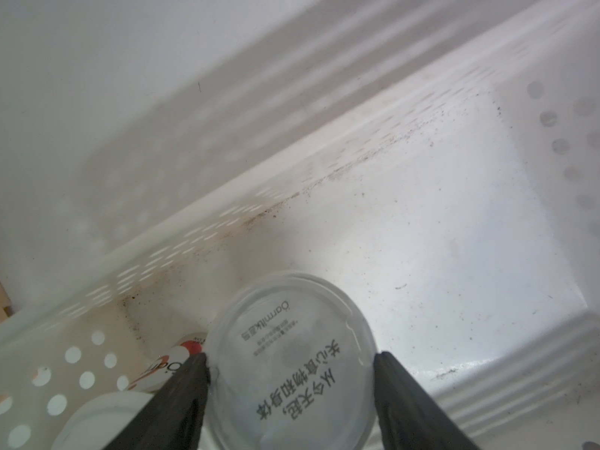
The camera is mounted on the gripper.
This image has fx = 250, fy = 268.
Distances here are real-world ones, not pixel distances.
Q1. Can you estimate how far the spot at pixel (225, 159) is from the spot at pixel (45, 272)? Answer in a sentence.
A1. distance from the spot at pixel (45, 272) to the spot at pixel (225, 159) is roughly 14.5cm

Q2. Determine whether the spot at pixel (45, 272) is positioned farther from the camera than the spot at pixel (573, 231). (Y/N)
A2. Y

Q3. What is the Euclidean distance between the spot at pixel (303, 99) and the spot at pixel (114, 60)? Answer in a sentence.
A3. A string stretched from the spot at pixel (303, 99) to the spot at pixel (114, 60) would measure 12.1cm.

